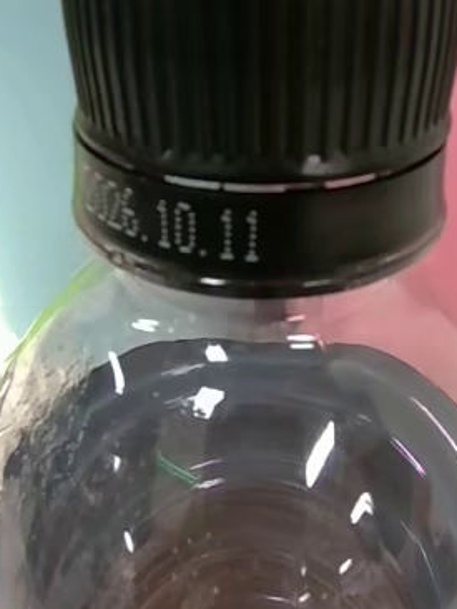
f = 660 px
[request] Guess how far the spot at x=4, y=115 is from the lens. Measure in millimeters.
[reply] 225 mm
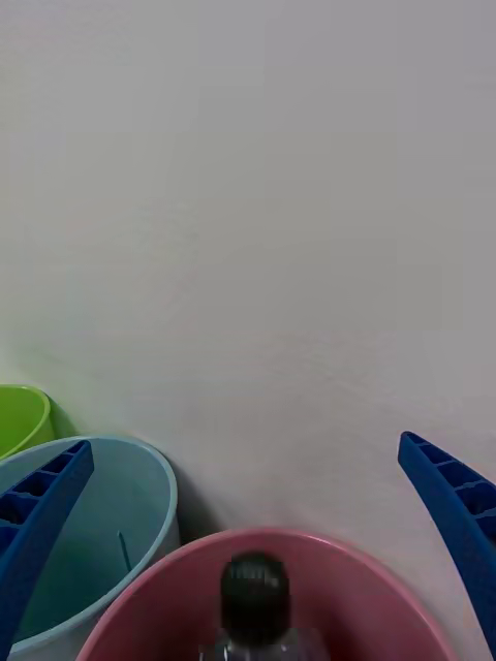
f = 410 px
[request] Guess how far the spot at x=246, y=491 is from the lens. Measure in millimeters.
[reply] 268 mm
